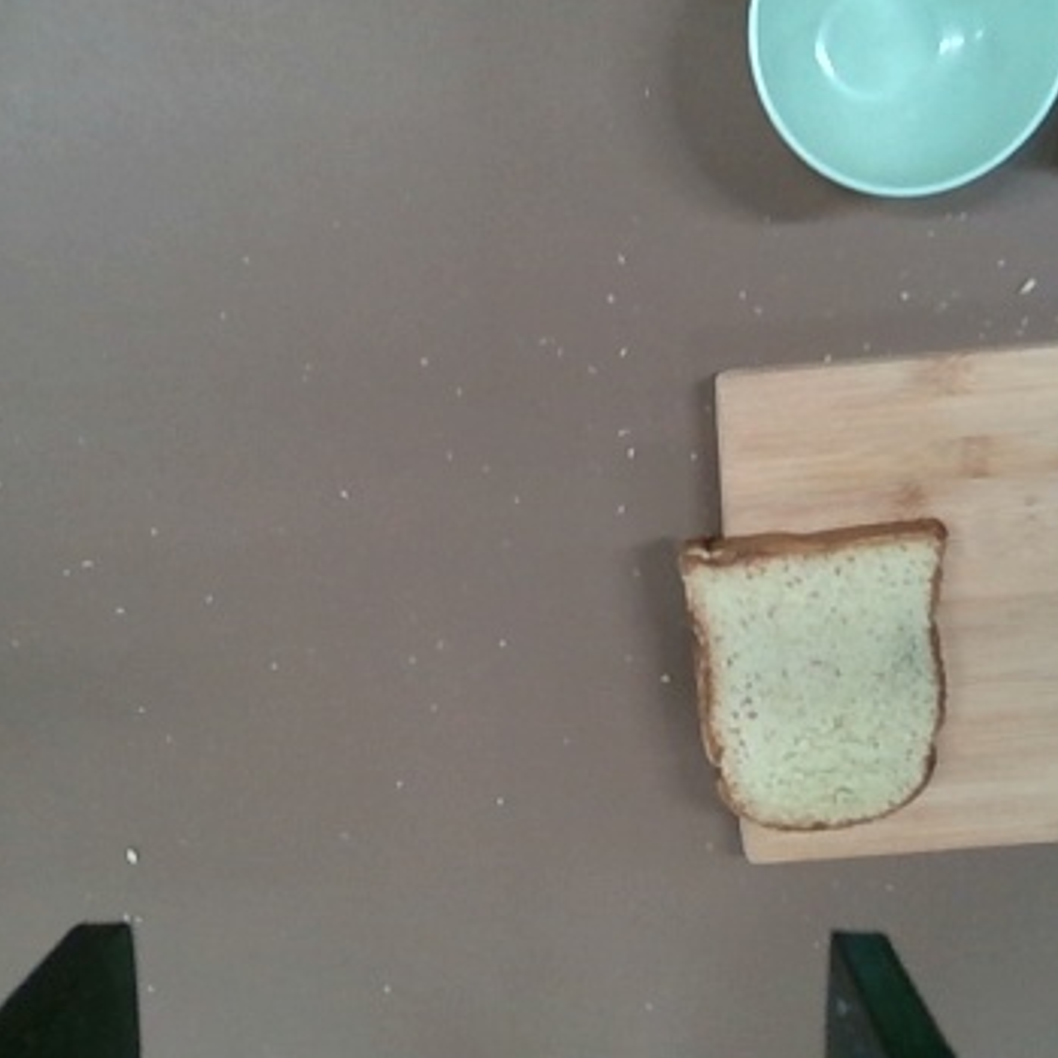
How wide is the slice seen at column 823, row 686 from the gripper's point of view? Report lengths in centimetres. 10.8
